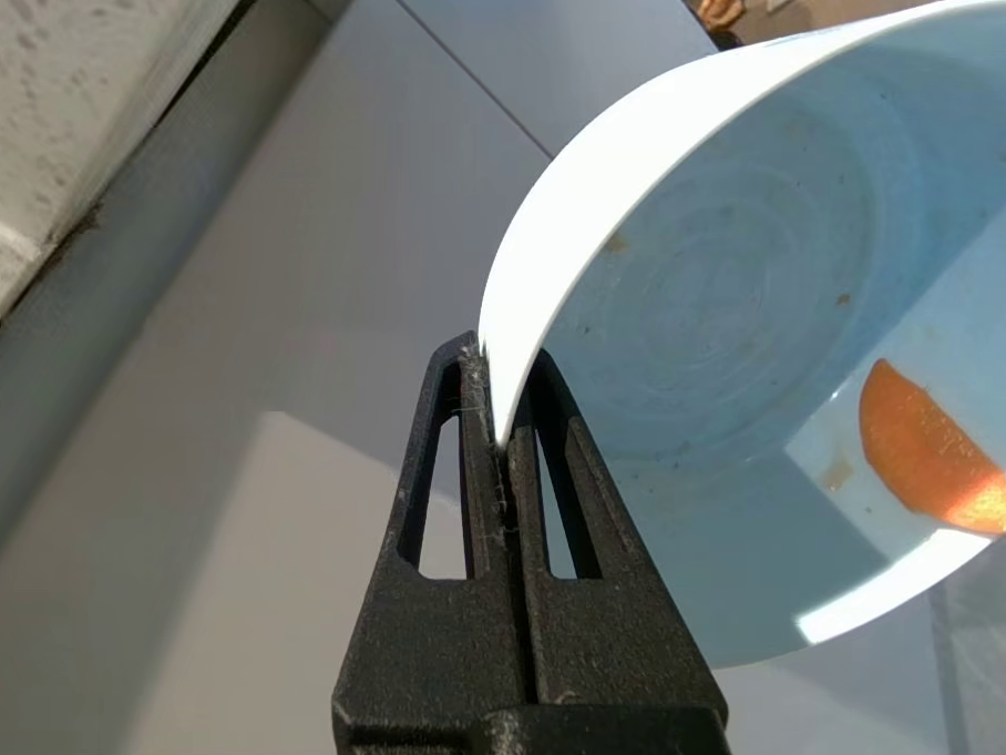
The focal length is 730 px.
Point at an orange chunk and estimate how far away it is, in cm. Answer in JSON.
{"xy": [930, 456], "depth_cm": 16.0}
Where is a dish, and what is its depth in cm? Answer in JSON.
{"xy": [748, 296], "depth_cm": 16.8}
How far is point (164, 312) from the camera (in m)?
0.235
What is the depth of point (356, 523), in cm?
25.8
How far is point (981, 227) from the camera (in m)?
0.142
